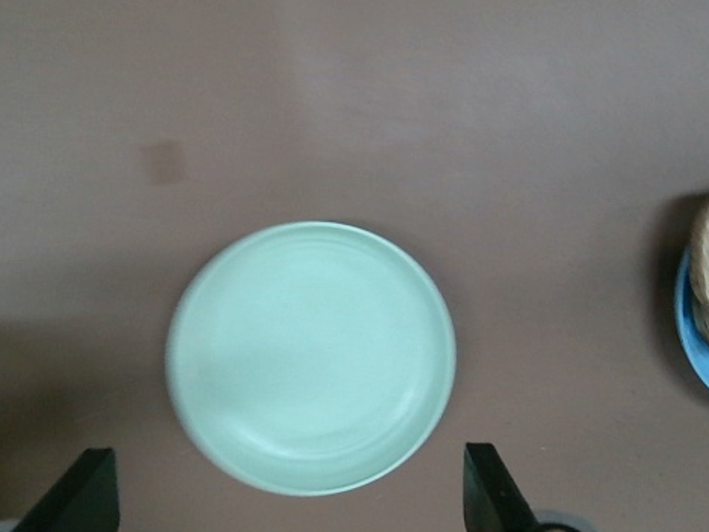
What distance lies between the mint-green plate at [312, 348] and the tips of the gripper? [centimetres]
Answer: 26.6 cm
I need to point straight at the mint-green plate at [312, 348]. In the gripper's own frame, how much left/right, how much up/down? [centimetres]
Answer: left: 0.4 cm; down: 4.2 cm
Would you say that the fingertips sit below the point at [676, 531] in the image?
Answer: no
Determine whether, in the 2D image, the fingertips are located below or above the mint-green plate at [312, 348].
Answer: below
